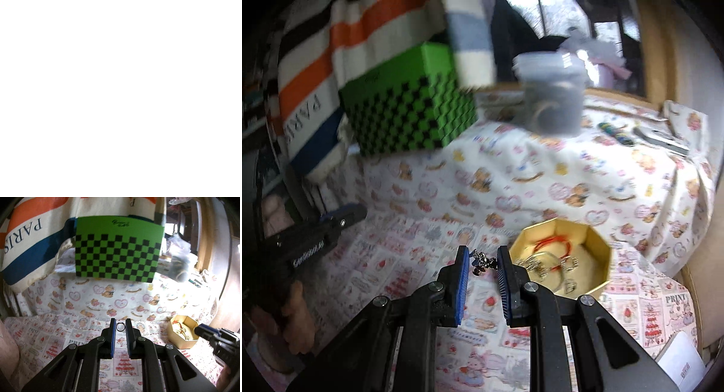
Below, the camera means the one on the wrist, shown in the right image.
Input: The part-filled octagonal gold cardboard box at [600, 241] and the green checkered box at [404, 102]: distance?
Output: 29.7 centimetres
Input: is the green checkered box at [404, 102] closer than 8.3 centimetres to the camera
Answer yes or no.
Output: No
Input: Which lies at a shorter distance from the camera: point [636, 255] or point [342, 170]?
Output: Point [636, 255]
Input: What is the depth value of the part-filled octagonal gold cardboard box at [600, 241]?
Output: 19.6 centimetres
Input: What distance separates point [564, 293] from the camera?
Output: 18.3 centimetres
Input: In this picture, how far from the camera is point [610, 266]?
Output: 15.5 centimetres
Input: What distance separates point [567, 273] from the camera?
Output: 20.5 centimetres
Input: Which sits further from the lens, point [531, 74] or point [590, 204]?
Output: Point [590, 204]
